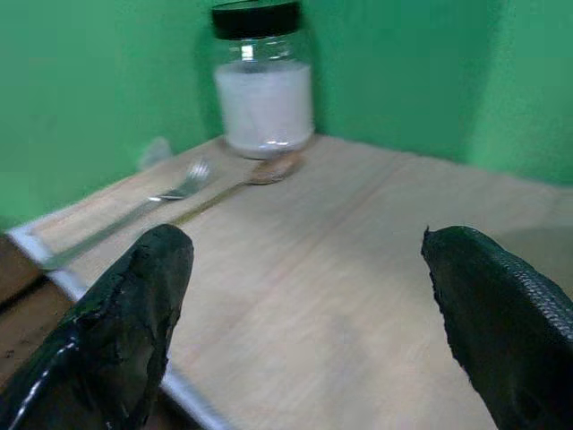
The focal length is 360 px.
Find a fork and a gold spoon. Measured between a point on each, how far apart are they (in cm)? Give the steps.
Fork: at (198, 174), depth ≈ 39.7 cm
Gold spoon: at (277, 169), depth ≈ 38.5 cm
Difference across the image ≈ 8.7 cm
Depth difference = 39.7 − 38.5 = 1.2 cm
Total distance = √(difference across the image² + depth difference²) = √(8.7² + 1.2²) = 8.8 cm
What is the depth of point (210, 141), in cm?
46.6
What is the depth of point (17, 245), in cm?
33.5
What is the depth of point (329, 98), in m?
0.447
